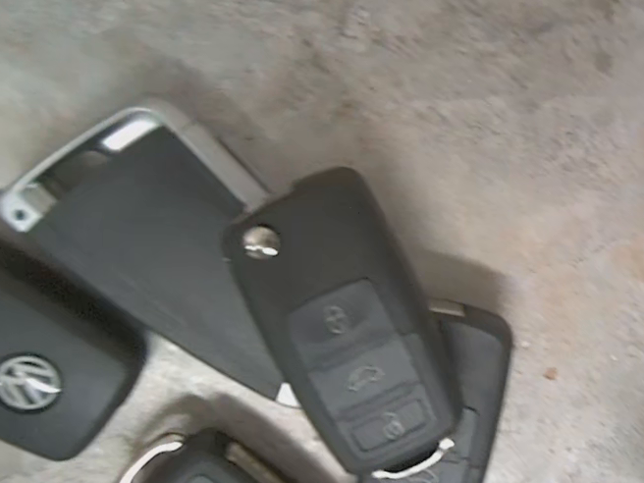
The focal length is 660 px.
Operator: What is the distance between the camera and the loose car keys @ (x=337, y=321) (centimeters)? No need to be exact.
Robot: about 14 cm
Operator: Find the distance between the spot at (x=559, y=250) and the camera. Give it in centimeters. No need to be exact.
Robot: about 17 cm
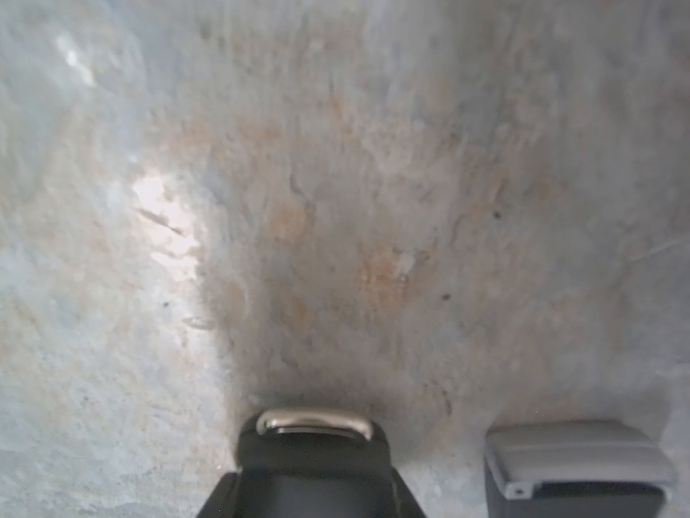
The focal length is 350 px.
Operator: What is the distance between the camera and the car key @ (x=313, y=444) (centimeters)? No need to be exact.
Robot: about 8 cm
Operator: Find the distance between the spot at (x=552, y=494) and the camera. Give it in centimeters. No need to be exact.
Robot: about 8 cm
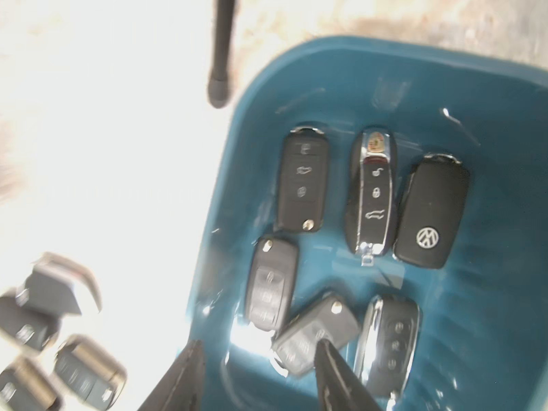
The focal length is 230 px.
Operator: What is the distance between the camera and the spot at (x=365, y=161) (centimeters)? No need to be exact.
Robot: about 16 cm
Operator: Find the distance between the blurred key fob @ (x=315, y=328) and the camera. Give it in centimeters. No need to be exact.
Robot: about 16 cm
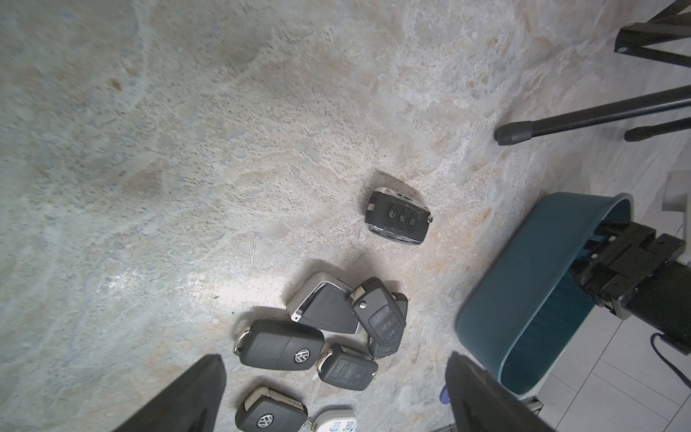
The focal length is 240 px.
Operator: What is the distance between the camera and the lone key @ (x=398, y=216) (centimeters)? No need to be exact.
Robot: about 18 cm
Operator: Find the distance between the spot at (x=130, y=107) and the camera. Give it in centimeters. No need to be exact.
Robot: about 11 cm
